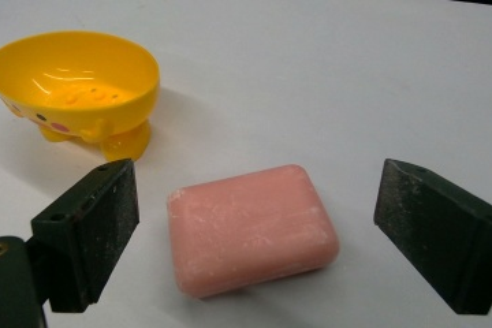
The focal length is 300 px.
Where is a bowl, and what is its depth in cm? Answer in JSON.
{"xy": [74, 78], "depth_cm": 22.0}
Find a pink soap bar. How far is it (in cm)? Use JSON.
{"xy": [253, 235], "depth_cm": 13.6}
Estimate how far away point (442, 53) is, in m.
0.261
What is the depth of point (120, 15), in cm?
34.5
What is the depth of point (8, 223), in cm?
18.0
